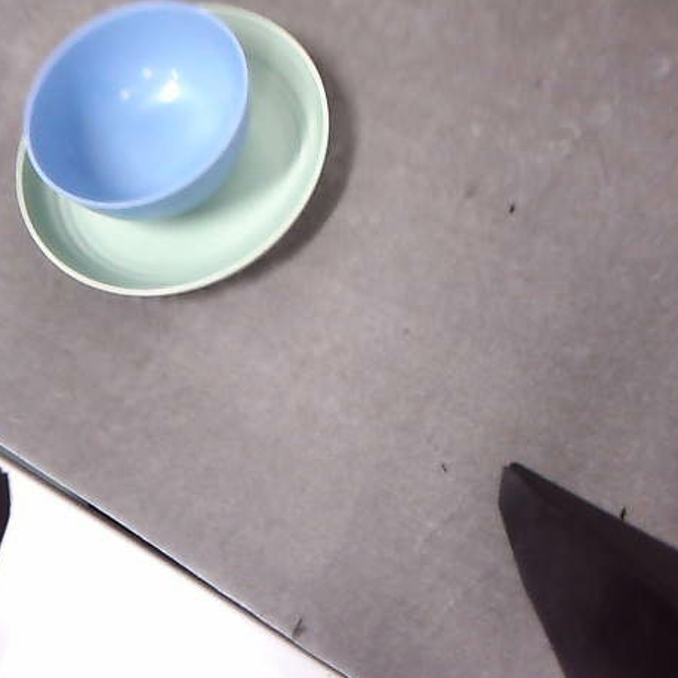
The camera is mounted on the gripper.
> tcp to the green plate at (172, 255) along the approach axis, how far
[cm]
About 28.9 centimeters.
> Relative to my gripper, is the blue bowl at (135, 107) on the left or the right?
Left.
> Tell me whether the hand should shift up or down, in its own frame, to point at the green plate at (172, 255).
Down.
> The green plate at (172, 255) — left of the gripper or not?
Yes.
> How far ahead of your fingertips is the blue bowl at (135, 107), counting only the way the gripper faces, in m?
About 0.349 meters.
